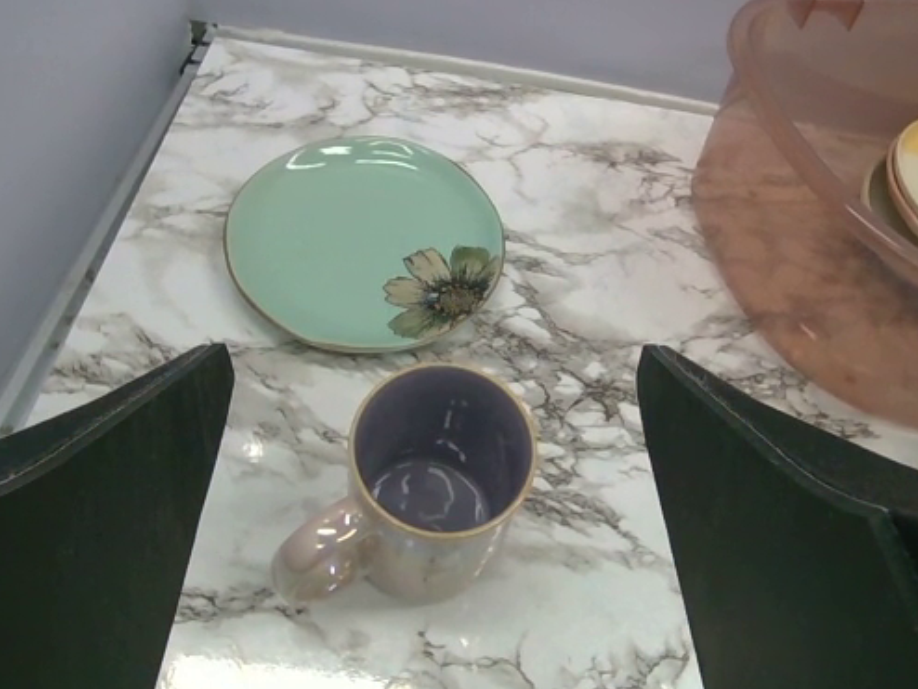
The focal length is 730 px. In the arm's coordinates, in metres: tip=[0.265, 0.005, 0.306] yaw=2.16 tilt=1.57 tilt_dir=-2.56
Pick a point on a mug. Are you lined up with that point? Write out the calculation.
Mug: pixel (441, 444)
Going straight down, the gripper lands at: (377, 669)
Error right in the image ~ 0.025 m
Error up in the image ~ 0.097 m
Image right, in the arm's axes = (cos(yaw), sin(yaw)) = (cos(2.16), sin(2.16)) = (-0.556, 0.831)
Image up, in the arm's axes = (-sin(yaw), cos(yaw)) = (-0.831, -0.556)
Move = error right * image right + error up * image up = 0.025 * (-0.556, 0.831) + 0.097 * (-0.831, -0.556) = (-0.095, -0.033) m
New position = tip + move = (0.265, 0.005) + (-0.095, -0.033) = (0.170, -0.028) m
Distance to move = sqrt((-0.095)**2 + (-0.033)**2) = 0.101 m
Lined up (within 0.02 m)? 0.101 >= 0.02, so no
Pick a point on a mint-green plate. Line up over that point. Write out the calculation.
Mint-green plate: pixel (361, 240)
Going straight down, the gripper lands at: (377, 669)
Error right in the image ~ -0.032 m
Error up in the image ~ 0.278 m
Image right, in the arm's axes = (cos(yaw), sin(yaw)) = (cos(2.16), sin(2.16)) = (-0.556, 0.831)
Image up, in the arm's axes = (-sin(yaw), cos(yaw)) = (-0.831, -0.556)
Move = error right * image right + error up * image up = -0.032 * (-0.556, 0.831) + 0.278 * (-0.831, -0.556) = (-0.213, -0.181) m
New position = tip + move = (0.265, 0.005) + (-0.213, -0.181) = (0.052, -0.176) m
Distance to move = sqrt((-0.213)**2 + (-0.181)**2) = 0.280 m
Lined up to begin with (within 0.02 m)? 0.280 >= 0.02, so no
